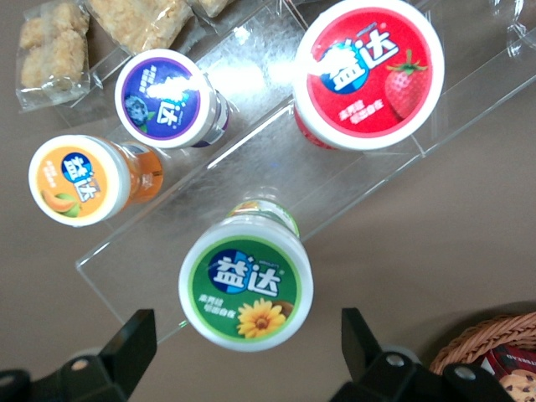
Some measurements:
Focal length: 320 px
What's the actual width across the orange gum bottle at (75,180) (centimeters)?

5.0 cm

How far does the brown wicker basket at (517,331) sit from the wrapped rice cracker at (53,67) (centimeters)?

50.8 cm

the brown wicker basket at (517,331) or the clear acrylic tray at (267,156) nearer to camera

the clear acrylic tray

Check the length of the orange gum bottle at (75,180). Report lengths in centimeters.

9.1 cm

